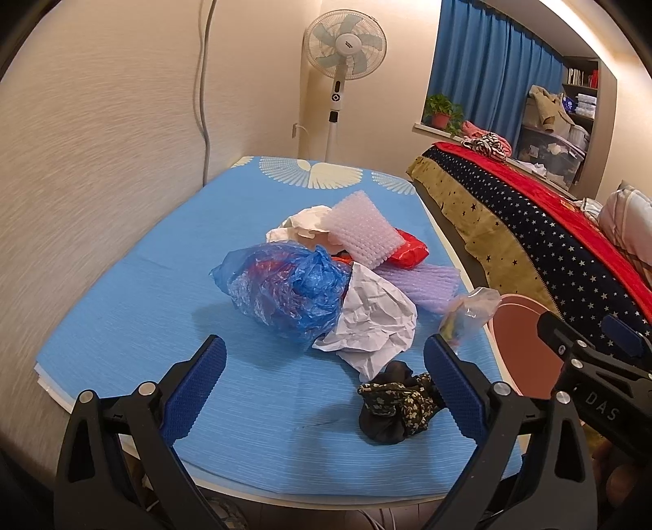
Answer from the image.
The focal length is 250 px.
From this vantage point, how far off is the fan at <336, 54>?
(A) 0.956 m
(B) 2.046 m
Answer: (A)
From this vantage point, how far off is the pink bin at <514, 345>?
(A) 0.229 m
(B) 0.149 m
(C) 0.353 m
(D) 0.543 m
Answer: (C)
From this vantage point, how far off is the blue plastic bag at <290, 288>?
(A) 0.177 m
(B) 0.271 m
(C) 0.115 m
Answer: (A)
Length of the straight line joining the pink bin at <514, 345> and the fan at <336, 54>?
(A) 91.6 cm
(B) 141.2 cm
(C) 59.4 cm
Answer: (B)
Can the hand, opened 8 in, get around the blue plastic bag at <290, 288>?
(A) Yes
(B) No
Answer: (A)
